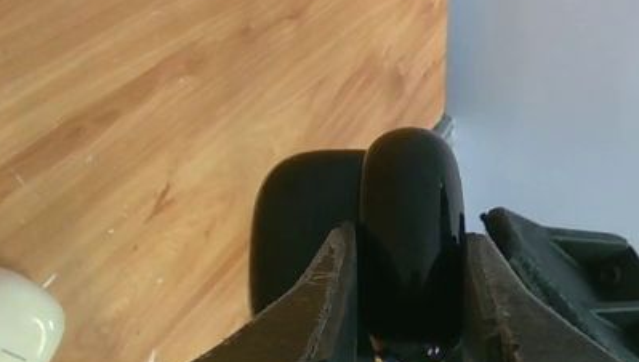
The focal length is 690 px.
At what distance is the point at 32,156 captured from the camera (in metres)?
0.29

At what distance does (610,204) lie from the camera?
86.9 cm

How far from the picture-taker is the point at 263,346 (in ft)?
0.30

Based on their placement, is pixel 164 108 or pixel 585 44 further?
pixel 585 44

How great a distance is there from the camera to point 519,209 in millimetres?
941

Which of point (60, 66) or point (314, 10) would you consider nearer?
point (60, 66)

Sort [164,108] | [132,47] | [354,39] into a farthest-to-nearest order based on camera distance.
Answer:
[354,39] > [164,108] > [132,47]

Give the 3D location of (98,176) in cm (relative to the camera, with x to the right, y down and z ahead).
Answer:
(-9.7, -0.2, 32.7)

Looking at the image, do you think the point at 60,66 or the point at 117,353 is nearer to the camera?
the point at 60,66

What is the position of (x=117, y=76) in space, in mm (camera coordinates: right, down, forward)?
(-88, -47, 324)

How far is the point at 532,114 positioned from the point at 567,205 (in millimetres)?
145

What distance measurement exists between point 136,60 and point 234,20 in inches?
3.26

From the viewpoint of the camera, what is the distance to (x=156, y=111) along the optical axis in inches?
13.87

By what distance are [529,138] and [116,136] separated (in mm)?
655

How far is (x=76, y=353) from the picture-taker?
0.34m

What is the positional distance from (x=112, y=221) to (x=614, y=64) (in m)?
0.63

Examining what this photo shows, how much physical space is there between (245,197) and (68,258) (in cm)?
14.5

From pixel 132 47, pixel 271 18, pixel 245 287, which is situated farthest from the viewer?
pixel 245 287

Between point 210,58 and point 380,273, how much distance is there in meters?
0.27

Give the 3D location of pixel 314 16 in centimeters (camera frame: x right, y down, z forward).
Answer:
(-0.2, -11.5, 48.5)

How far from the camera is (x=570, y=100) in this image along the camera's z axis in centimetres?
81.5

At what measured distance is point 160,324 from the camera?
395 millimetres

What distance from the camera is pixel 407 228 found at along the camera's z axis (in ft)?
0.46
